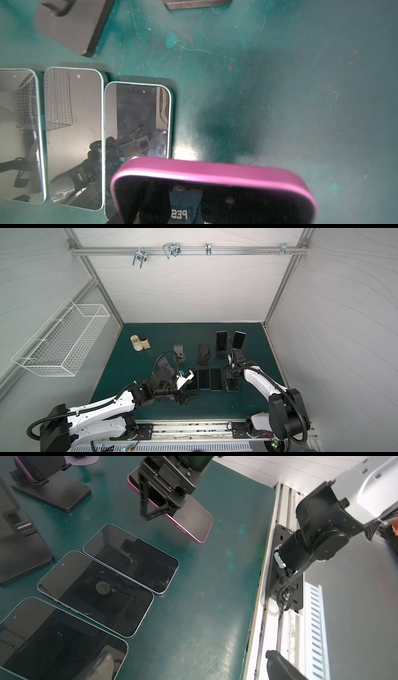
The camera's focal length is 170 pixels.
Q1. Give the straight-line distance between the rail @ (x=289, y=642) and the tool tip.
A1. About 10.2 in

